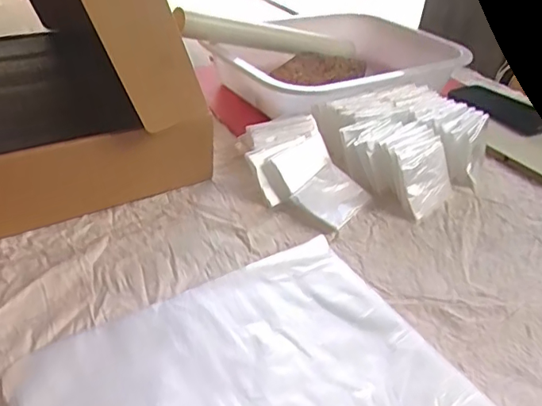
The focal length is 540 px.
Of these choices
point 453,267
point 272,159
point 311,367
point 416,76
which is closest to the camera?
point 311,367

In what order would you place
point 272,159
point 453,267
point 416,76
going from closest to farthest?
point 453,267 < point 272,159 < point 416,76

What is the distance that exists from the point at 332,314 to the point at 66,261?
24.9 cm

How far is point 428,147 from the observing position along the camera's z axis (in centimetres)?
63.1

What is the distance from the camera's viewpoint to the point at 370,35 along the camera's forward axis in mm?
993

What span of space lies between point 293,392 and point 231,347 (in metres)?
0.062

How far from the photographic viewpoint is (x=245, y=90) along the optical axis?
785 millimetres

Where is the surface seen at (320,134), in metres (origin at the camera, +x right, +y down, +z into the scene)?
(0.062, -0.085, 0.666)

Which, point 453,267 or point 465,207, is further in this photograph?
point 465,207

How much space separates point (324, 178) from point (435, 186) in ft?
0.431

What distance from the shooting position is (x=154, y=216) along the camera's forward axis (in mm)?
565

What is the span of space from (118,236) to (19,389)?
186 millimetres

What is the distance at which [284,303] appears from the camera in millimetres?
476

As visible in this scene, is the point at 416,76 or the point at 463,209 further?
the point at 416,76

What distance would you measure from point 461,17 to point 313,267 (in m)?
1.840

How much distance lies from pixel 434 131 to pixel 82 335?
18.12 inches

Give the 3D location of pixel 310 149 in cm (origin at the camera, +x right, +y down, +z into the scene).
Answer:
(4.7, -6.4, 64.3)

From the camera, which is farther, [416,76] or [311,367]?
[416,76]

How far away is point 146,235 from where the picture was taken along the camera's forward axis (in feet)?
1.758

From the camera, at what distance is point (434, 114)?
0.690m

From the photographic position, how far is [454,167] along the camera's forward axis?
67.0 cm

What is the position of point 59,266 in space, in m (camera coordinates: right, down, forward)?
(-0.194, 0.058, 0.493)

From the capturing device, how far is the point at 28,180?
527 mm
